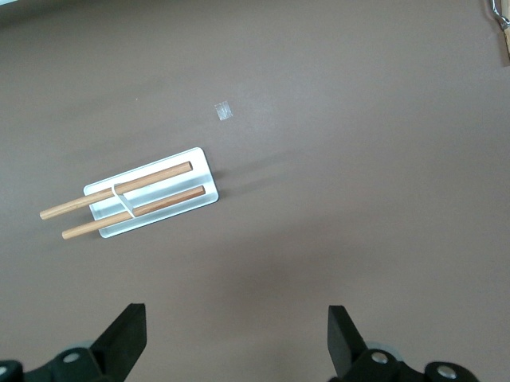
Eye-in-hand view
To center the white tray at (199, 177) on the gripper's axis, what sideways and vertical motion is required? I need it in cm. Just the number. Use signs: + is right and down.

[-9.8, -5.8]

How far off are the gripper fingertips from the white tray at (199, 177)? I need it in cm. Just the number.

43.1

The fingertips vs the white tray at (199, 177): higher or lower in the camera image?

lower

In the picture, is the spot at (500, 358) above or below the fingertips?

below

